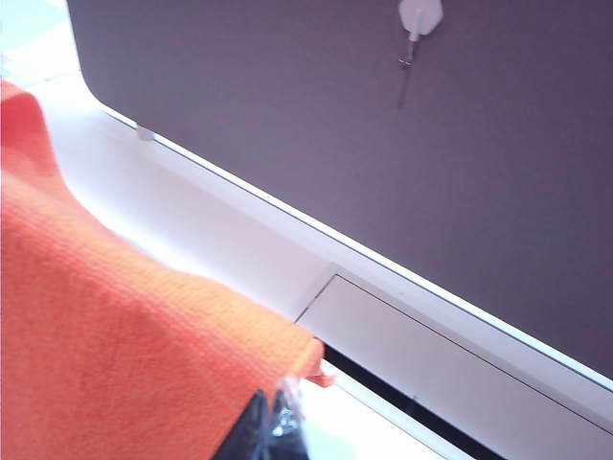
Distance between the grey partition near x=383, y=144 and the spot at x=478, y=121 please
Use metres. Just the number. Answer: 0.082
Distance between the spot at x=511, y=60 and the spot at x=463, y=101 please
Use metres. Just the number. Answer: 0.042
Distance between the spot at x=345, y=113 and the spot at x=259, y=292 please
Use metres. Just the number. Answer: 0.185
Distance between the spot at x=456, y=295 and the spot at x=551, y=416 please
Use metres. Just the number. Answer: 0.126
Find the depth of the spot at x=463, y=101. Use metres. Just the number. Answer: 0.323
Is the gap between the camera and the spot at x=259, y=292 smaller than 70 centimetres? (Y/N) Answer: Y.
